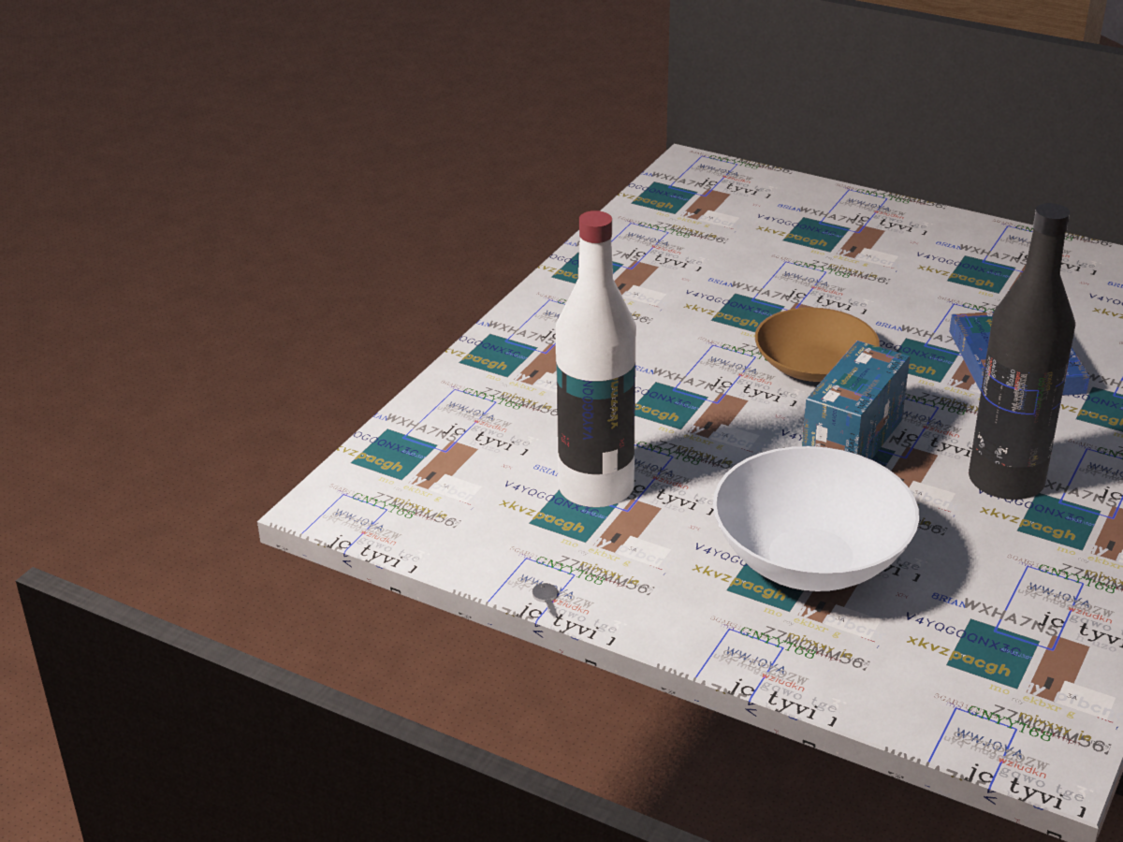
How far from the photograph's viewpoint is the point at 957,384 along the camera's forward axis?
184.7 centimetres

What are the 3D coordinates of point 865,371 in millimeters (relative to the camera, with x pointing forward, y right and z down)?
(1722, 307, -50)

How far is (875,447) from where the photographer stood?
5.694ft

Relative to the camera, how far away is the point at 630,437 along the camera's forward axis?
1.65 m

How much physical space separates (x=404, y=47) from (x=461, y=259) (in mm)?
1239

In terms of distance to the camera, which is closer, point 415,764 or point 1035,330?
point 415,764

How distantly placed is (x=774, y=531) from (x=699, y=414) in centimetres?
21.2

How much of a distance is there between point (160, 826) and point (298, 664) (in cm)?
131.4

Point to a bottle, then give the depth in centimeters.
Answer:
(595, 377), 159.1 centimeters

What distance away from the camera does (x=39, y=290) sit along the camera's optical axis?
3792 millimetres

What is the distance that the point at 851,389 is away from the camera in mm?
1696

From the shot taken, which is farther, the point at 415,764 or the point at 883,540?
the point at 883,540

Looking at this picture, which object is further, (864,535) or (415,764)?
(864,535)

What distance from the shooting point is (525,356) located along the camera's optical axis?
1.90 metres

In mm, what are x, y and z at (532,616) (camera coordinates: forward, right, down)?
(1549, -26, 178)

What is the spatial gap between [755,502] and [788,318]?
0.34 meters

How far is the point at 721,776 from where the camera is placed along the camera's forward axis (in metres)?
2.59

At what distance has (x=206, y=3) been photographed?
5170 mm
